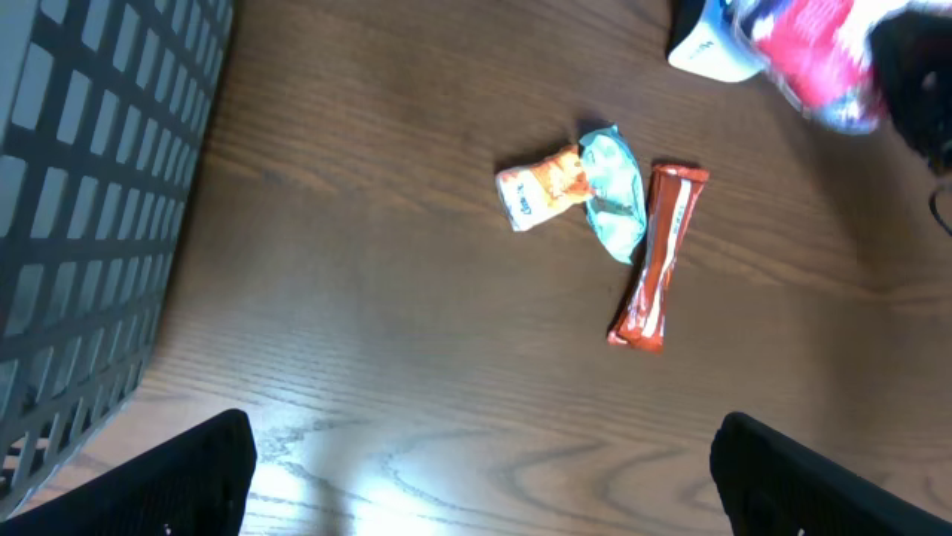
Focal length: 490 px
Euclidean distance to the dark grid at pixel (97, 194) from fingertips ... 20.9 centimeters
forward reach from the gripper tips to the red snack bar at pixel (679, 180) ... 36.7 centimeters
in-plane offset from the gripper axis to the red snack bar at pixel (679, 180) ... 18.5 centimeters to the right and 5.1 centimeters down
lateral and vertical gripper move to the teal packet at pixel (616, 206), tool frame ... 11.7 centimeters to the right and 6.0 centimeters down
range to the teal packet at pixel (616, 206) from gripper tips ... 34.8 centimeters
